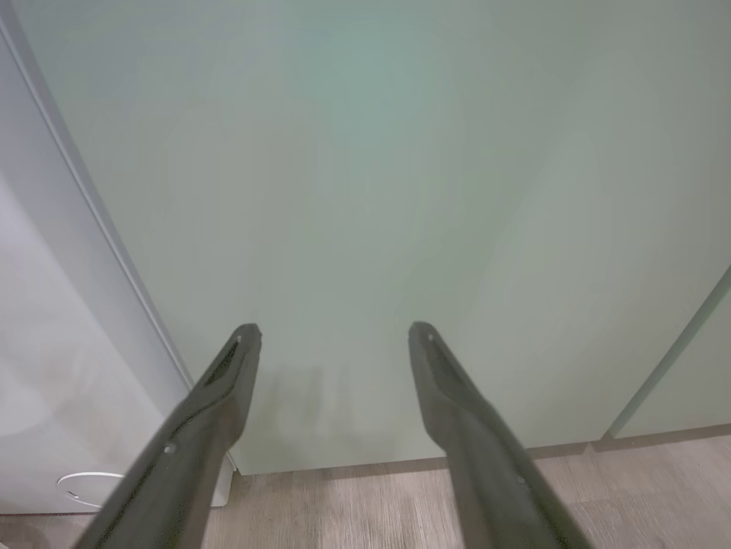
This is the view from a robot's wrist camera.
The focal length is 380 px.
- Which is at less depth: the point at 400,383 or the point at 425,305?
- The point at 425,305
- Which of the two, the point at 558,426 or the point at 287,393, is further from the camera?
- The point at 558,426
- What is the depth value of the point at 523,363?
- Approx. 13.2 inches
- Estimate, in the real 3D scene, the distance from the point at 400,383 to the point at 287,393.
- Approx. 4.0 inches
